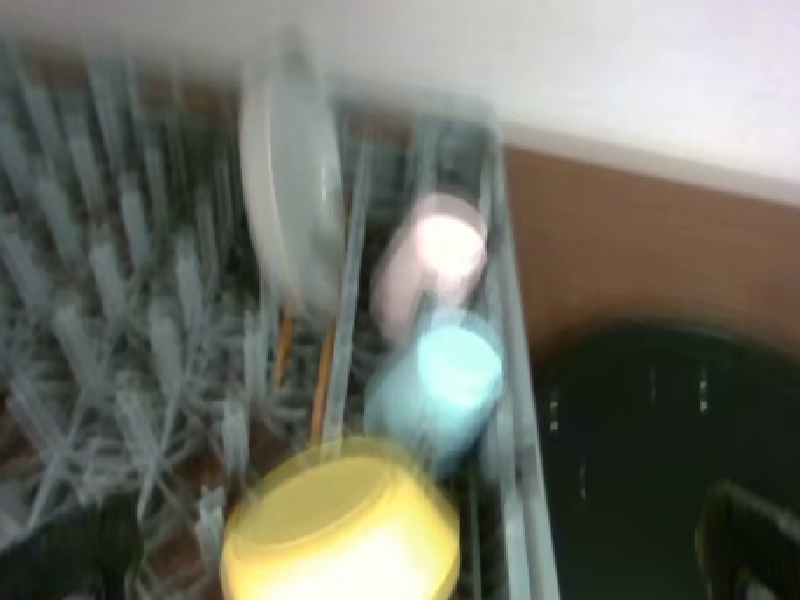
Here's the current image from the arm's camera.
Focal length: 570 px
> Still short of the yellow bowl at pixel (342,544) after the jaws advance 20 centimeters straight ahead? (yes/no)
No
> aligned with the pink cup at pixel (435,256) within 3 centimeters? (yes/no)
No
> Please report the up or down distance, in the wrist camera image, between the gripper's pointing line and the yellow bowl at pixel (342,544). Measure in cm.
Down: 12.2 centimeters
> Is the yellow bowl at pixel (342,544) sitting left or right of the fingertips?
Left
> How much further along its pointing direction must the tool tip go to reach the level of the pink cup at pixel (435,256) in cm?
About 28.9 centimeters
